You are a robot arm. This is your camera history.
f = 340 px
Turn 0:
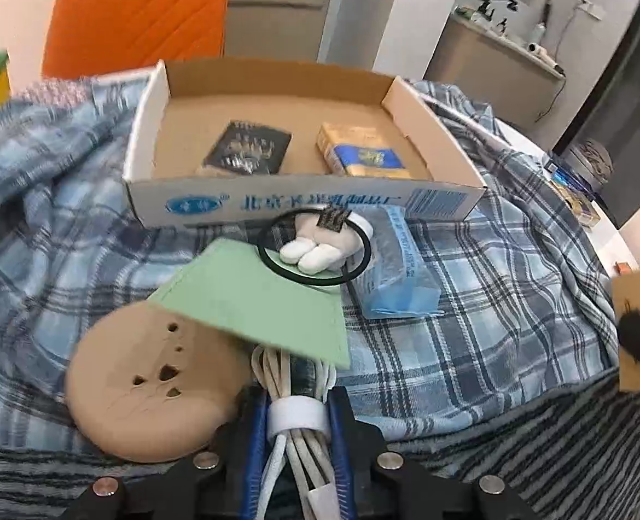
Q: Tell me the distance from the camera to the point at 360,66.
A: 122.5 centimetres
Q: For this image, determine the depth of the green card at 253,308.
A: 13.0 centimetres
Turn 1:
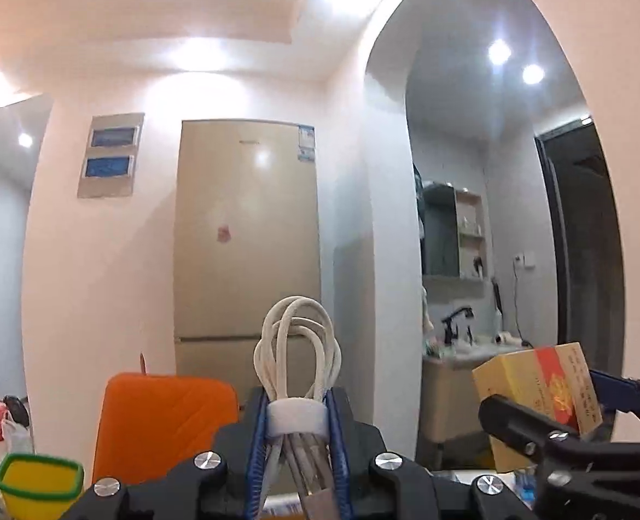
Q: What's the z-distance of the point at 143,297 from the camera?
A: 146.8 centimetres
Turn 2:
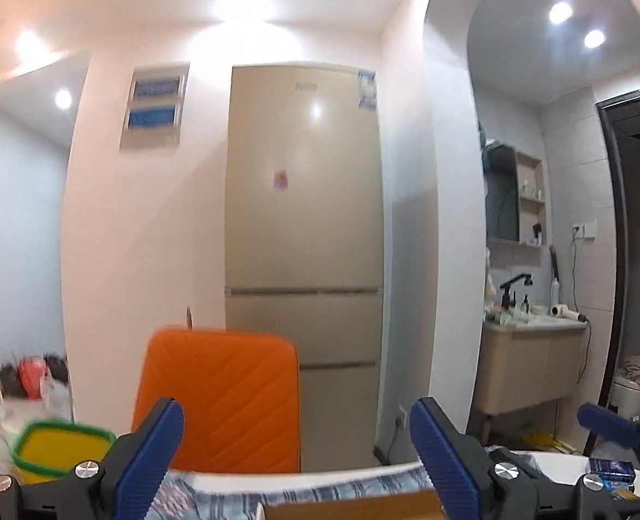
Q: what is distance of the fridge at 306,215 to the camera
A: 107.2 centimetres
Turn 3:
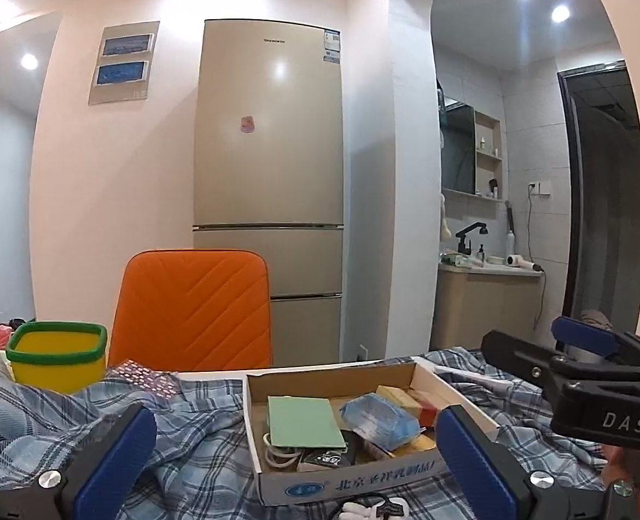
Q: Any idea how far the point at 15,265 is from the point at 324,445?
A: 354.6 centimetres
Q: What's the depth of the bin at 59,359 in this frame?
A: 28.2 centimetres
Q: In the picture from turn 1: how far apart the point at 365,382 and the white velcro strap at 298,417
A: 139.5 centimetres
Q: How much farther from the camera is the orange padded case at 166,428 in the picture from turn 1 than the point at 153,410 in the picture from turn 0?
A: 50.7 centimetres
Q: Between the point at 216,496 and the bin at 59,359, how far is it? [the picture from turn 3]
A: 23.8 centimetres
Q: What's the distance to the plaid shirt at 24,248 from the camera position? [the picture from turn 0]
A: 15.0 centimetres
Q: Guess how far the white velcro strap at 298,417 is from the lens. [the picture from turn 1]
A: 9.6 centimetres
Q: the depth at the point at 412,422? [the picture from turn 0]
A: 13.6 centimetres
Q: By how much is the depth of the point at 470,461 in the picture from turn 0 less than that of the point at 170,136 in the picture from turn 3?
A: 132.7 centimetres
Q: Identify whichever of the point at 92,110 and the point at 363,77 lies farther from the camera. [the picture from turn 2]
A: the point at 92,110
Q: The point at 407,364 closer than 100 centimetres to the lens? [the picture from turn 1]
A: no
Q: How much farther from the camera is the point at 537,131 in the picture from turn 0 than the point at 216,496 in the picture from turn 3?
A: 136.3 centimetres
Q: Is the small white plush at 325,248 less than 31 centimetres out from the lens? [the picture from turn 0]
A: yes
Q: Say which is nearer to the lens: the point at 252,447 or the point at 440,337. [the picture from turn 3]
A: the point at 252,447
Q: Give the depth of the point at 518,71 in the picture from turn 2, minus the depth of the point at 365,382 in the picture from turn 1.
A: 26.2 centimetres
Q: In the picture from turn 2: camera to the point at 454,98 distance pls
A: 128.9 centimetres
